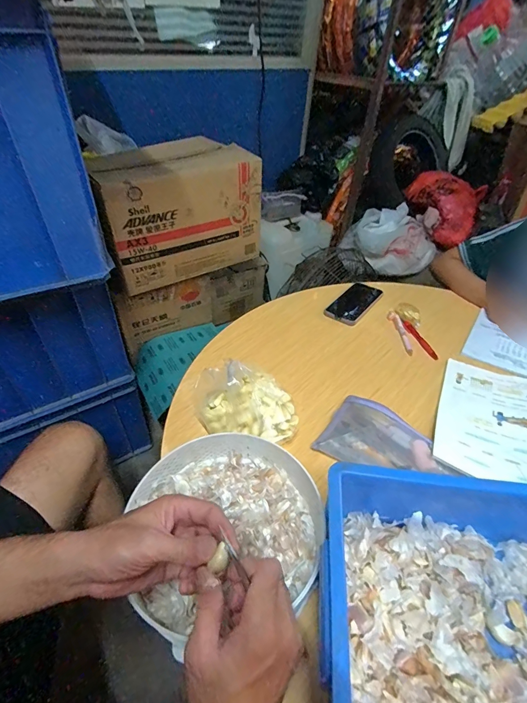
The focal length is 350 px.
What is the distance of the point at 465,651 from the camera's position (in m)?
0.343

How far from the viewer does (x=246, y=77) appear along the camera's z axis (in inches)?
47.03

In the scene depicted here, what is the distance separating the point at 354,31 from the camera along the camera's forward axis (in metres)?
1.269

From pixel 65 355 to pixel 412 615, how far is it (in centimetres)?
78.4

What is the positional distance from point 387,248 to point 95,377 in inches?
43.01

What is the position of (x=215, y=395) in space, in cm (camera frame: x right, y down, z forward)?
(-8.2, 7.7, 58.7)

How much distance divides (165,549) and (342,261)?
46.97 inches

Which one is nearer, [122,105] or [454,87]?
[122,105]

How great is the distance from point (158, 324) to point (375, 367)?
59.7 cm

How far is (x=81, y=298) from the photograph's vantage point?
0.716m

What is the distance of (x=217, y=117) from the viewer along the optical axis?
122.7cm

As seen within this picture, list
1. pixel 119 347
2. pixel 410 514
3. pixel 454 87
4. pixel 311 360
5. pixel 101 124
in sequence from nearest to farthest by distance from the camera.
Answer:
pixel 410 514 < pixel 311 360 < pixel 119 347 < pixel 101 124 < pixel 454 87

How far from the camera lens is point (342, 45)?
1306 mm

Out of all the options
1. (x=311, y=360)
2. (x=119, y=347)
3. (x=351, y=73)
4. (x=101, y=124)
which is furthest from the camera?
(x=351, y=73)

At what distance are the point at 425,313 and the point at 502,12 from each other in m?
1.994

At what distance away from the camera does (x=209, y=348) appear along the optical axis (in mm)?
737

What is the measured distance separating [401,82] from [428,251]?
2.021 ft

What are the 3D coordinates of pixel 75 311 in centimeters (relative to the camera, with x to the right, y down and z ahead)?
(-39.5, -8.2, 72.8)

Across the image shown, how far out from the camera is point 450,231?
133.9cm

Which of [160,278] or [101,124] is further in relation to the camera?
[101,124]

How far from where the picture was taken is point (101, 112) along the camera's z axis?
97.9cm

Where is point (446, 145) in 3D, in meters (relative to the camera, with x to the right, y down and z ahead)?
(0.810, -0.910, 1.627)
